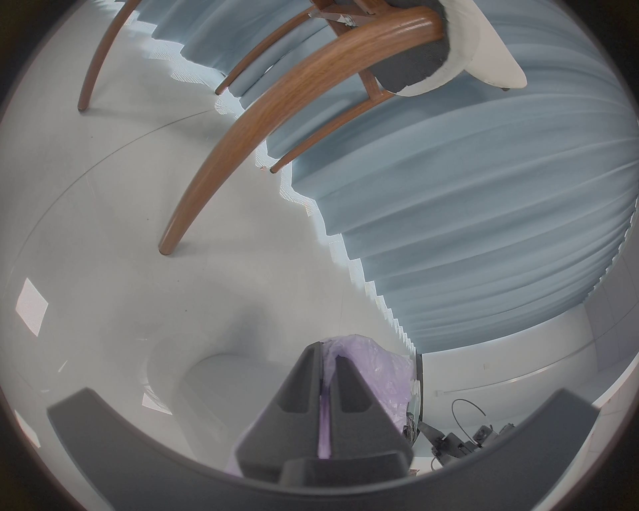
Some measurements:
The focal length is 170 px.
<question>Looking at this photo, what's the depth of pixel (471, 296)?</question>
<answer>0.926 m.</answer>
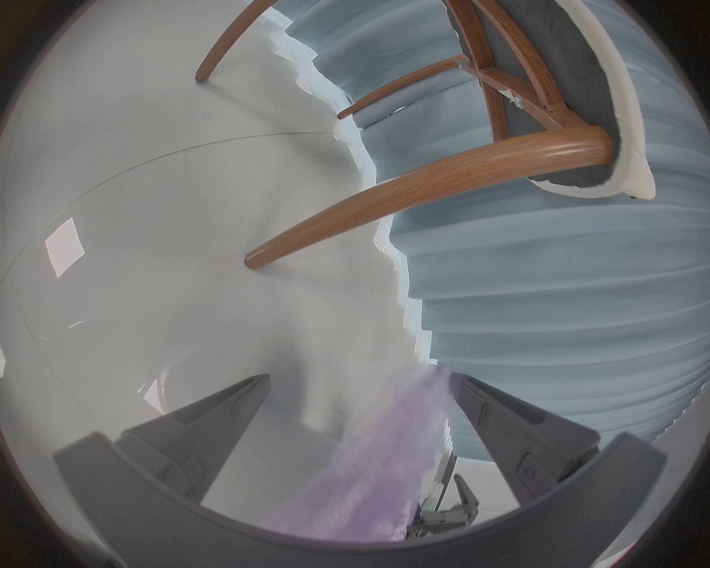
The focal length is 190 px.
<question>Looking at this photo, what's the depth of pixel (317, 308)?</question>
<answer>0.388 m.</answer>
